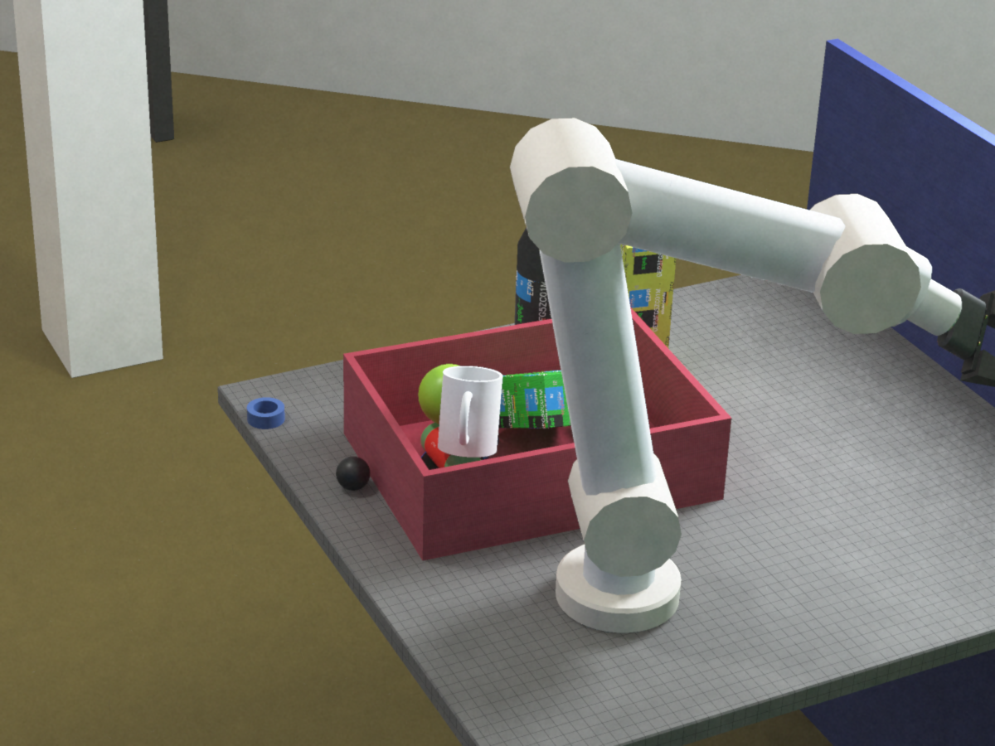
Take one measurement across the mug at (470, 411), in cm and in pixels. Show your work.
Actual size ≈ 7.0 cm
Edge pixels: (440, 409), (498, 413)
Size in the image = √((498 − 440)² + (413 − 409)²) = 58 px
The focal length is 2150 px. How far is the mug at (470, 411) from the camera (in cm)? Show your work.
Depth = focal length × actual size ÷ size in the image = 2150 × 7.0 ÷ 58 = 259.5 cm
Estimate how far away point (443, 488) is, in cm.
251.0
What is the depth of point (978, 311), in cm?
236.9
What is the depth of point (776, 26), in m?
5.33
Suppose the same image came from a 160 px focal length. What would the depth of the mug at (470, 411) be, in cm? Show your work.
Depth = focal length × actual size ÷ size in the image = 160 × 7.0 ÷ 58 = 19.3 cm
